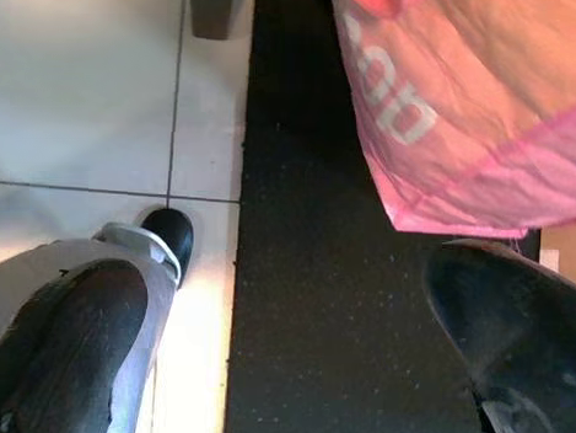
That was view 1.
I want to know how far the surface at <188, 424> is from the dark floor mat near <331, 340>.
About 204 millimeters.

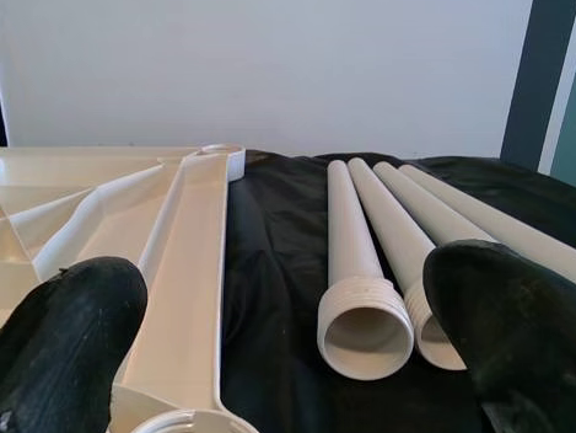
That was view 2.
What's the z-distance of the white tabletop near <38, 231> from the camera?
About 365 millimeters.

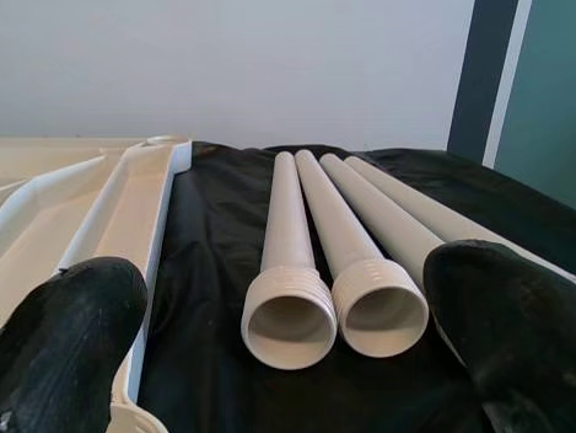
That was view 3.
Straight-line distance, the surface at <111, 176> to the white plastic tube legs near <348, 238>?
About 244 millimeters.

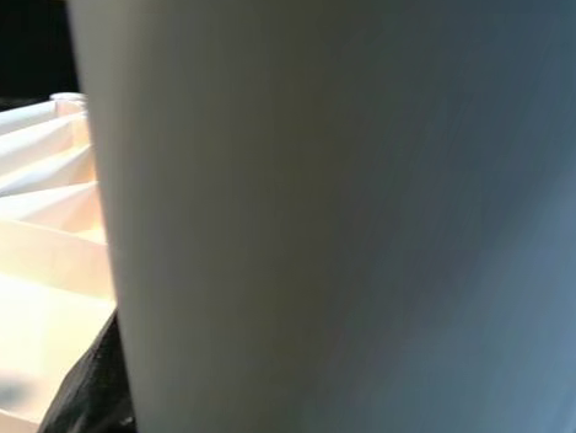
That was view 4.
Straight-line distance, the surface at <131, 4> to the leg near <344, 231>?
About 32 millimeters.

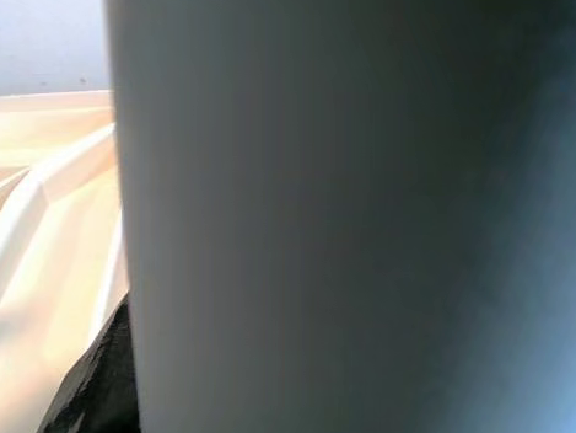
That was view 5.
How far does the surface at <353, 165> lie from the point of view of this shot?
About 46 millimeters.

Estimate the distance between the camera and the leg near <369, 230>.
About 47 millimeters.

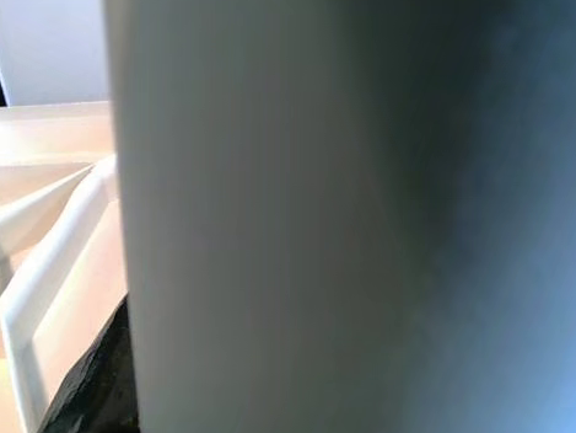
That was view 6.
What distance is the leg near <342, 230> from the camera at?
About 55 millimeters.

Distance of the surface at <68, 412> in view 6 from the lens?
About 59 millimeters.

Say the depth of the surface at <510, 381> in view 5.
About 53 millimeters.

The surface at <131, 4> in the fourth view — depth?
About 48 millimeters.

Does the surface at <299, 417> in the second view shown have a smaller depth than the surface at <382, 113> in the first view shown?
Yes.

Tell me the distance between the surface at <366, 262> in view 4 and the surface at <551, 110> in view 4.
About 23 millimeters.

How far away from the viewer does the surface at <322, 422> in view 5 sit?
About 56 millimeters.

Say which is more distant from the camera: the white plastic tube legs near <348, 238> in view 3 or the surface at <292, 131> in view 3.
The surface at <292, 131> in view 3.

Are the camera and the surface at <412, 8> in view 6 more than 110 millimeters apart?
No.

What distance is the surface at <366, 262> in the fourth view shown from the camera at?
About 55 millimeters.

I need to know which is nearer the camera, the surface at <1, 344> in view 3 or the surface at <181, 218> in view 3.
The surface at <1, 344> in view 3.

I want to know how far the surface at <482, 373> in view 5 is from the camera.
About 53 millimeters.

